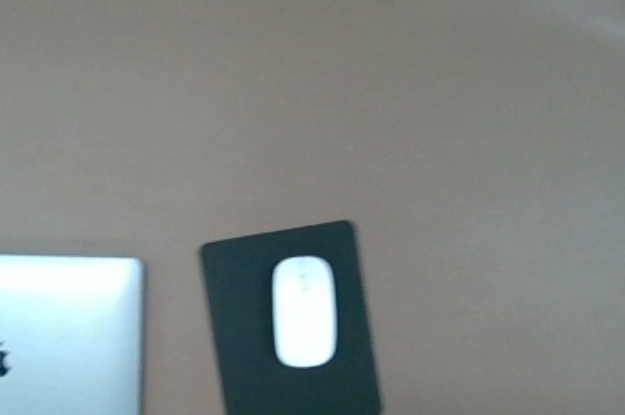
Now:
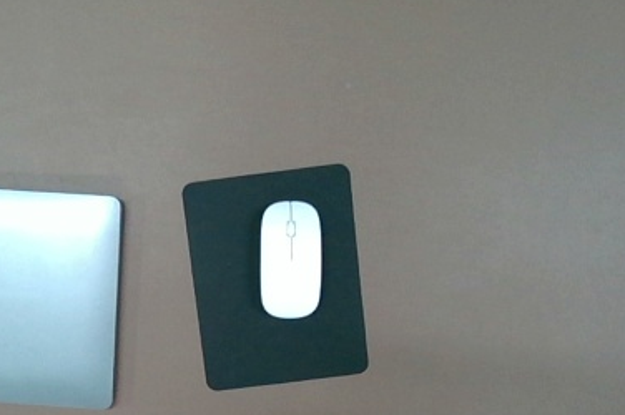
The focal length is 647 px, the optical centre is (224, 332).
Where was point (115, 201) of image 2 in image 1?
[136, 263]
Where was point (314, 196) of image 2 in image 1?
[324, 251]
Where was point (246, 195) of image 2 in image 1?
[260, 252]
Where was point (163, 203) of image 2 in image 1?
[181, 262]
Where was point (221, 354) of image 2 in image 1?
[241, 404]
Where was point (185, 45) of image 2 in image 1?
[197, 117]
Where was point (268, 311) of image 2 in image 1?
[284, 361]
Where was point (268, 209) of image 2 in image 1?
[280, 265]
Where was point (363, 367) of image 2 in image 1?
[378, 412]
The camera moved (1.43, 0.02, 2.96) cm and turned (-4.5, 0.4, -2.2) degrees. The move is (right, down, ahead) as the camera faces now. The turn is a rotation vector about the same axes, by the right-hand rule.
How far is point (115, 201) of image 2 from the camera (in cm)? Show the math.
In image 1: (136, 263)
Lens distortion: small
Without the rotation = (136, 263) rotated by (4.5, -0.4, 2.2) degrees = (134, 208)
Parallax in x = 134 - 115 = 19 px
Pixels from centre = 134 - 224 = -90 px
Depth = (focal length * move right - pixels from centre * move ahead) / parallax = (647 * 1.43 - (-90) * 2.96) / 19 = (925.21 - (-266.4)) / 19 = 1191.61 / 19 = 62.7 cm
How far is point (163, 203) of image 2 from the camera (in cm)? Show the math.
In image 1: (181, 262)
Lens distortion: small
Without the rotation = (181, 262) rotated by (4.5, -0.4, 2.2) degrees = (180, 208)
Parallax in x = 180 - 163 = 17 px
Pixels from centre = 180 - 224 = -44 px
Depth = (focal length * move right - pixels from centre * move ahead) / parallax = (647 * 1.43 - (-44) * 2.96) / 17 = (925.21 - (-130.24)) / 17 = 1055.45 / 17 = 62.1 cm
